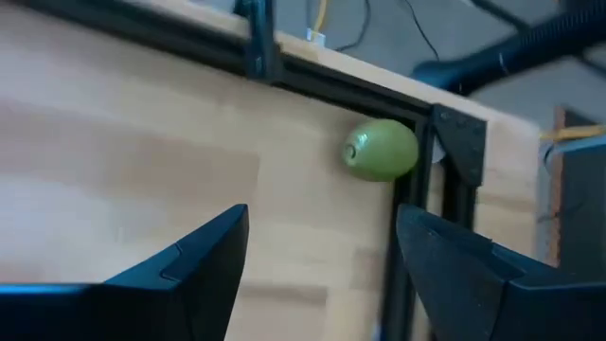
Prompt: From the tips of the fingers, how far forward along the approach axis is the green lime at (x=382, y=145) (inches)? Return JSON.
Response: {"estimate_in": 4.8}

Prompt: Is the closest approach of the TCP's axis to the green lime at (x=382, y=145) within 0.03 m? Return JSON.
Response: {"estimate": false}

